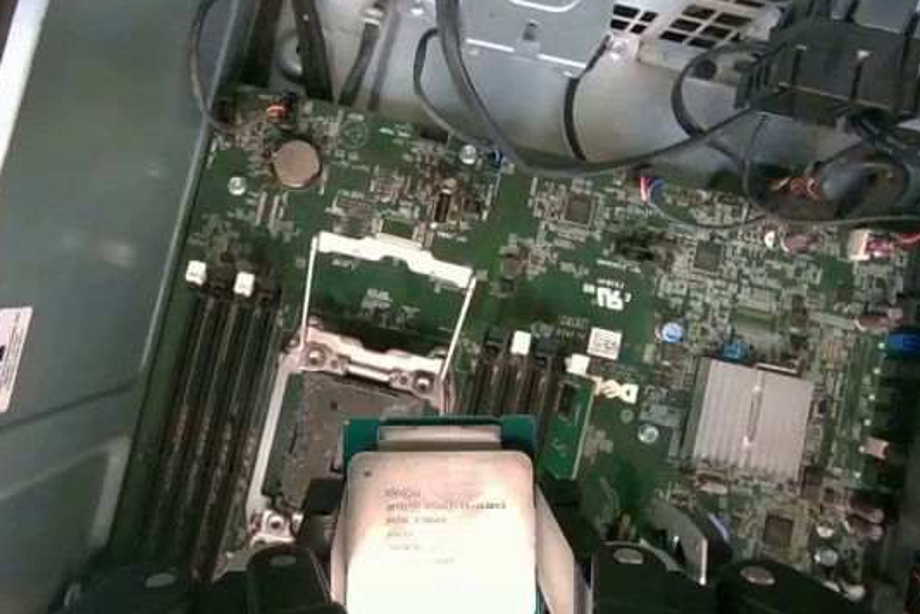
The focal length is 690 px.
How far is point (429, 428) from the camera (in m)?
0.164
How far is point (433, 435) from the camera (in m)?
0.162
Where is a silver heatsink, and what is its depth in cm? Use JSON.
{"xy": [748, 414], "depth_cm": 27.7}
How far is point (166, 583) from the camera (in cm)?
10.2
